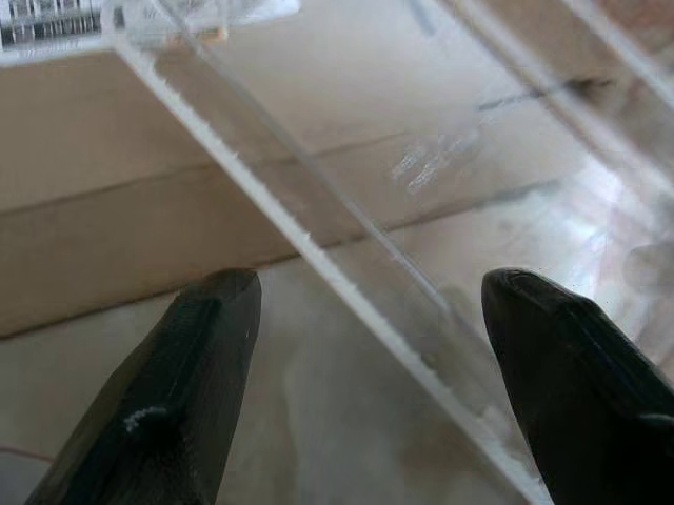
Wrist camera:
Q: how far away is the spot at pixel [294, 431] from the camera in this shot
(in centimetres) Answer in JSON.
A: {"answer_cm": 11.8}
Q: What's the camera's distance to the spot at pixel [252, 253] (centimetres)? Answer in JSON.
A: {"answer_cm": 12.8}
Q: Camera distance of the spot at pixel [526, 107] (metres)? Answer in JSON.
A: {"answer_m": 0.165}
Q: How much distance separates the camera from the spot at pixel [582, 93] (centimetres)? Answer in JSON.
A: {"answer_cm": 17.5}
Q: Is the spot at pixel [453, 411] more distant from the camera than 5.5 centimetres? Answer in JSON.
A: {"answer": true}
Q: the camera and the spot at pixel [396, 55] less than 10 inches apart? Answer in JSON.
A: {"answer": true}
